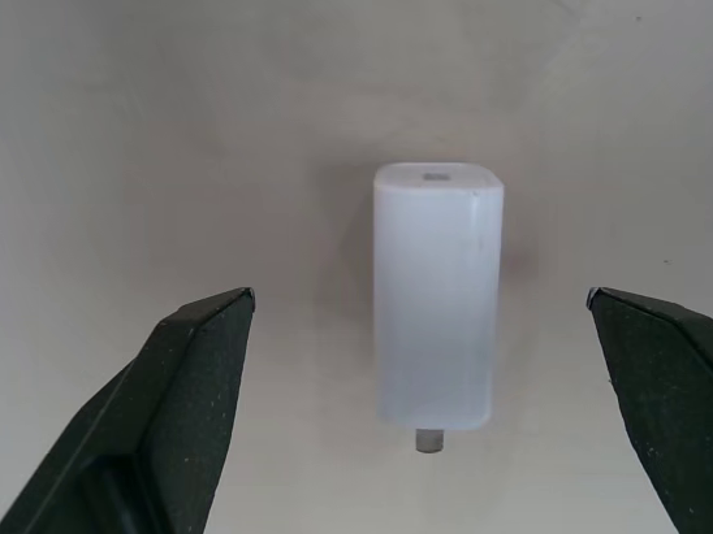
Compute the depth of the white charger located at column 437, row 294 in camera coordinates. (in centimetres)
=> Approximately 9.3 centimetres.
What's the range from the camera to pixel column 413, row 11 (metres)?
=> Approximately 0.104 metres.
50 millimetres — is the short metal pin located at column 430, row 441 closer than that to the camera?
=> No.
